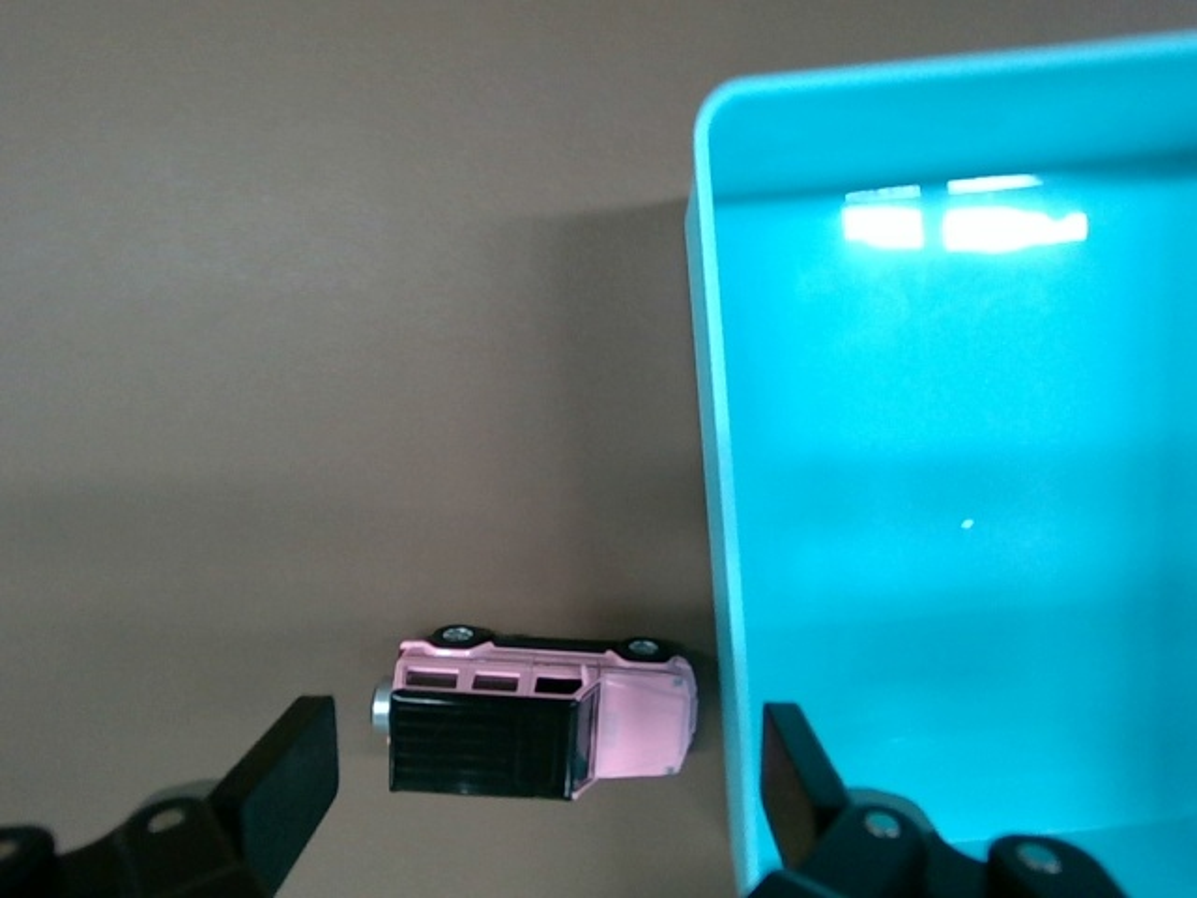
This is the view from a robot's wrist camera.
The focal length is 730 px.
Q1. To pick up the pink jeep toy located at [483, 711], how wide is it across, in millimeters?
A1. 62 millimeters.

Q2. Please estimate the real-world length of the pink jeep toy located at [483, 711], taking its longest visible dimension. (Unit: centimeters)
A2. 13.0 centimeters.

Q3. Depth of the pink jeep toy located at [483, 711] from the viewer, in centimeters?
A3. 27.5 centimeters.

